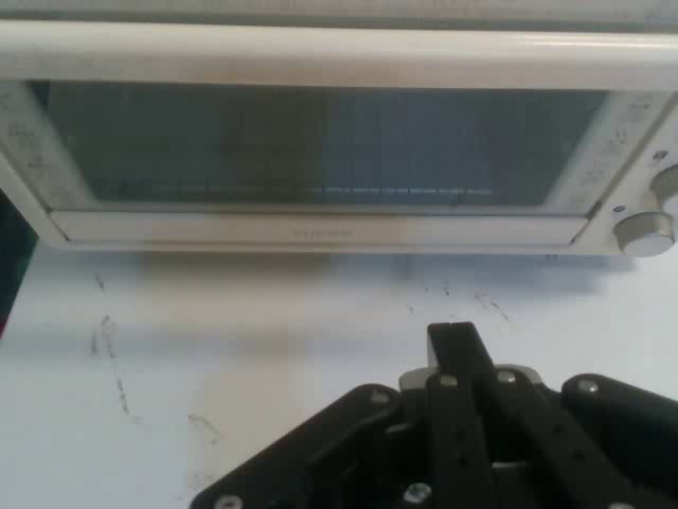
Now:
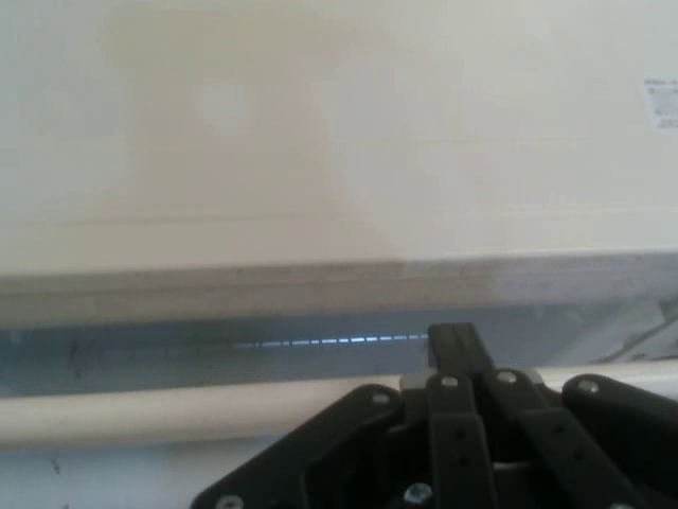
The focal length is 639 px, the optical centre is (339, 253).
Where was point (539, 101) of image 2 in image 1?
out of view
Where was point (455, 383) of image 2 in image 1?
on the gripper
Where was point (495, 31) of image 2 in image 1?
out of view
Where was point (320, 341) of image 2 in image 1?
[353, 189]
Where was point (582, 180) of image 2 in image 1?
out of view
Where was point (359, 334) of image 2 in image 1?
[391, 184]
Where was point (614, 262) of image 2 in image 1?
out of view
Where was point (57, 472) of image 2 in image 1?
[102, 284]
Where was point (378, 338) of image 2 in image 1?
[409, 189]
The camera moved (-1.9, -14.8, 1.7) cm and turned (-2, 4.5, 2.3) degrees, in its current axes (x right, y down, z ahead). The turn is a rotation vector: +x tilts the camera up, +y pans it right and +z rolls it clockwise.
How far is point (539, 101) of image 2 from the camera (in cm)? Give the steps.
Match in image 1: out of view, so can't triangulate
Depth by eye ≈ 27.7 cm
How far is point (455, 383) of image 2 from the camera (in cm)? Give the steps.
Match in image 1: it moves with the camera, so can't triangulate
Depth by eye ≈ 13.6 cm
